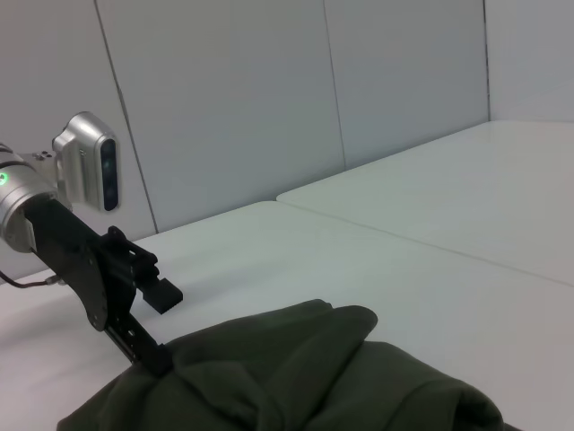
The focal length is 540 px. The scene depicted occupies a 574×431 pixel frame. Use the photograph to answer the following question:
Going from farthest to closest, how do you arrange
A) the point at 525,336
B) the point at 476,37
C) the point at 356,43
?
1. the point at 476,37
2. the point at 356,43
3. the point at 525,336

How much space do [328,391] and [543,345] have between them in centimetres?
19.0

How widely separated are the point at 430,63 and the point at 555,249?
667 mm

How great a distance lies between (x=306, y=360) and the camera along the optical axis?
350 mm

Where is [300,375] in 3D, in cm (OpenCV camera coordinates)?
(0.5, 9.8, 33.7)

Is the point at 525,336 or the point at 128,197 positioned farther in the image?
the point at 128,197

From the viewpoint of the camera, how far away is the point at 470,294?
0.510m

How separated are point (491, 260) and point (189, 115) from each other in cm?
53.1

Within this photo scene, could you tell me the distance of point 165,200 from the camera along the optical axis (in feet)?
2.908

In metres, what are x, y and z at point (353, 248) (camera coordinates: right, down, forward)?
(0.077, 0.039, 0.677)

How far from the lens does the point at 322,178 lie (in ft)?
3.446

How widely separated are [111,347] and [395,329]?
278mm

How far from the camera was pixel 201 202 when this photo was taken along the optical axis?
0.922 meters

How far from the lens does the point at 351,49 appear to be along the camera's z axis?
1.026 metres

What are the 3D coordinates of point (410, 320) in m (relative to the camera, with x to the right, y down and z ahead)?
(0.105, 0.092, 0.484)

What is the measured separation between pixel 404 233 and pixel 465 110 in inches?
24.65

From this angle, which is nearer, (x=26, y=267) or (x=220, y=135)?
(x=26, y=267)

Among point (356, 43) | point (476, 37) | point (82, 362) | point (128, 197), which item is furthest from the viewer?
point (476, 37)

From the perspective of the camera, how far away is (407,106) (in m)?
1.128

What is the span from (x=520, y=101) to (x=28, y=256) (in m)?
0.998

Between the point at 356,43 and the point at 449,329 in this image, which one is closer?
the point at 449,329

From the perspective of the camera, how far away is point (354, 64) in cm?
103.9

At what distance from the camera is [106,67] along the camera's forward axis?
0.801m
